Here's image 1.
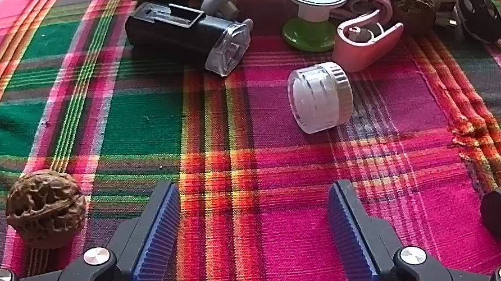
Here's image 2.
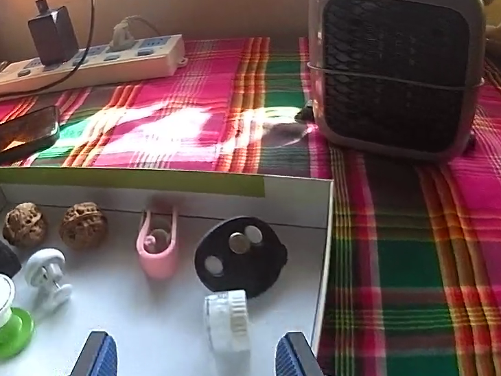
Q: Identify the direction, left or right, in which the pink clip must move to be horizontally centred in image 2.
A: right
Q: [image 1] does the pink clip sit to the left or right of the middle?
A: right
